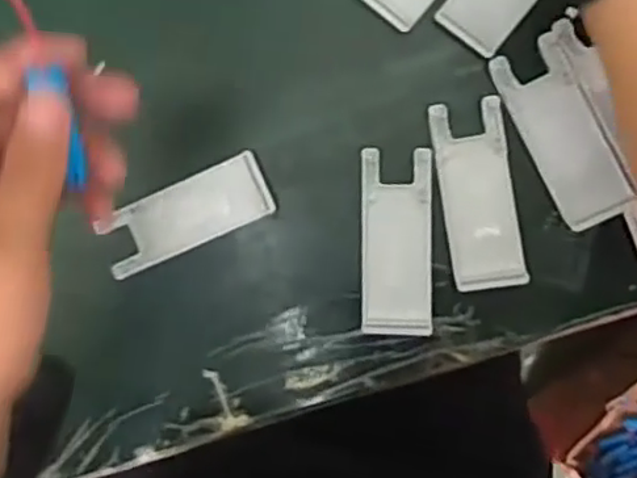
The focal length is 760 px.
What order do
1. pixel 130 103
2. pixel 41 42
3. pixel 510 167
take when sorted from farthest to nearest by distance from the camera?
pixel 510 167 > pixel 130 103 > pixel 41 42

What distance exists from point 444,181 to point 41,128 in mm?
249

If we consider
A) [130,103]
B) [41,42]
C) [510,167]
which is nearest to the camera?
[41,42]

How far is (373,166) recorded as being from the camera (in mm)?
441

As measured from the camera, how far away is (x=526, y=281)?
1.443 ft

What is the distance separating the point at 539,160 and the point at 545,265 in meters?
0.060

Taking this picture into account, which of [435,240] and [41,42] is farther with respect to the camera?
[435,240]

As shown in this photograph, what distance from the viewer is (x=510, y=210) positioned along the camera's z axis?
44.3 cm

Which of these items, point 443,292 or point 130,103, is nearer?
point 130,103

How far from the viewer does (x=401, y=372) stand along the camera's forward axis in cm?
46.0

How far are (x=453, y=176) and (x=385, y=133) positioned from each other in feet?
0.153

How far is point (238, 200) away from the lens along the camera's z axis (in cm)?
44.6

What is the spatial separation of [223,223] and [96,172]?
0.160m

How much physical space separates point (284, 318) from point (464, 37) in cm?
19.6

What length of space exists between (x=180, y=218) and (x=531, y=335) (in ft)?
0.699

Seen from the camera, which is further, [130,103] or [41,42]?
[130,103]

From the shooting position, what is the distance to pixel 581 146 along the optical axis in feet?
1.427

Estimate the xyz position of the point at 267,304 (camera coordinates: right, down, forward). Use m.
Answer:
(-0.032, 0.039, 0.471)

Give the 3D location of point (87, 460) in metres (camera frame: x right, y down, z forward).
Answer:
(-0.146, 0.139, 0.480)

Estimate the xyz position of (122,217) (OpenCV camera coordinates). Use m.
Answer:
(-0.117, -0.013, 0.448)

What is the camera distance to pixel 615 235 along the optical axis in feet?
1.454

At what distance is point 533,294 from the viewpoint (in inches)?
17.71

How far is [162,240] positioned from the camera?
450mm
